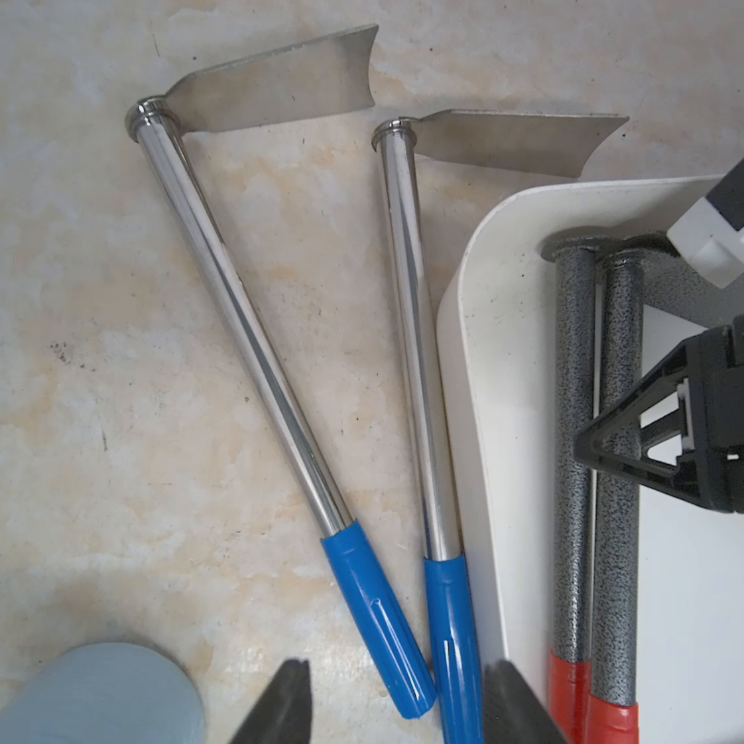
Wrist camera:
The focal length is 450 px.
Where should a text box go to avoid covering the speckled rough-coated shaft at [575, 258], left or right? Answer: left
From the viewpoint of someone facing the lens, which side is the blade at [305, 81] on when compared to the speckled rough-coated shaft, left or right? Answer: right
Scanning the photo from top to bottom, which of the speckled rough-coated shaft or the blade would you reach first? Answer: the blade
Measuring distance in pixels from the image's bottom edge, which of the speckled rough-coated shaft or the blade is farther? Answer: the blade
